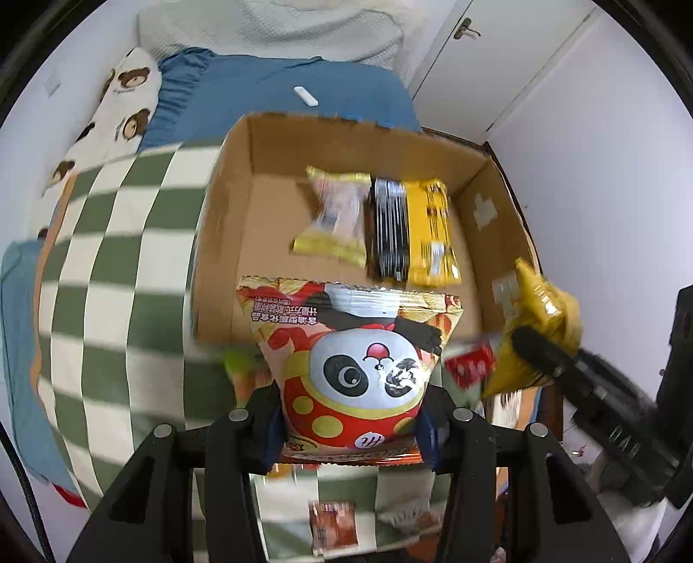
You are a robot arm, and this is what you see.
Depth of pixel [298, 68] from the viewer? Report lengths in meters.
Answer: 0.920
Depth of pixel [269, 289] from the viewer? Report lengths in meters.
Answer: 0.085
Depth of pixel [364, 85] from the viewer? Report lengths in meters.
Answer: 0.984
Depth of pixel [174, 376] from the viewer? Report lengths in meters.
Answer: 0.242
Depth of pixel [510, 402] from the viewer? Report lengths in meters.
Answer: 0.273
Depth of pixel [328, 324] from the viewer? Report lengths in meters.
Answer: 0.084
